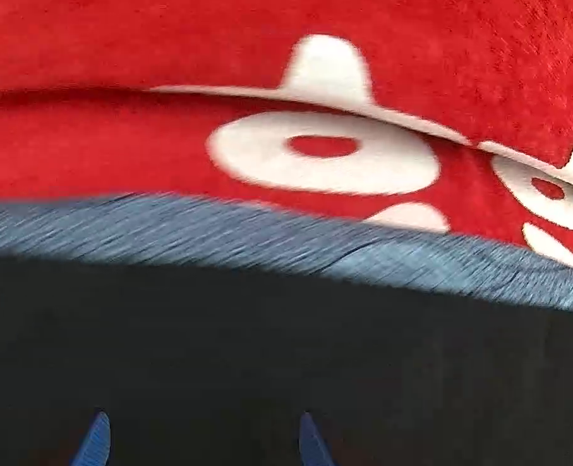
Q: Determine the distance from the spot at [341, 263] to the spot at [131, 202].
(1) 0.055 m
(2) 0.120 m
A: (2) 0.120 m
Q: what depth is the spot at [19, 134] at
(1) 0.222 m
(2) 0.987 m
(3) 0.105 m
(4) 0.468 m
A: (1) 0.222 m
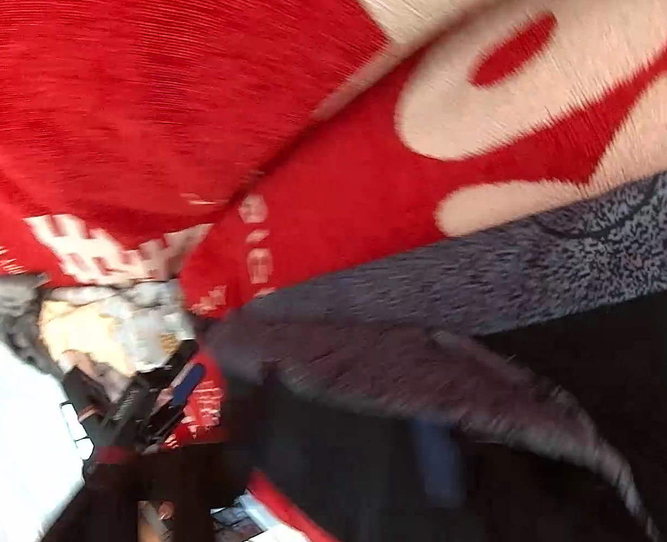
Q: Determine the distance from the spot at [323, 46] to the spot at [323, 234].
(1) 0.240 m
(2) 0.113 m
(3) 0.512 m
A: (2) 0.113 m
Q: what depth is the spot at [178, 365] at
(1) 0.203 m
(2) 0.290 m
(3) 0.142 m
(4) 0.414 m
A: (2) 0.290 m
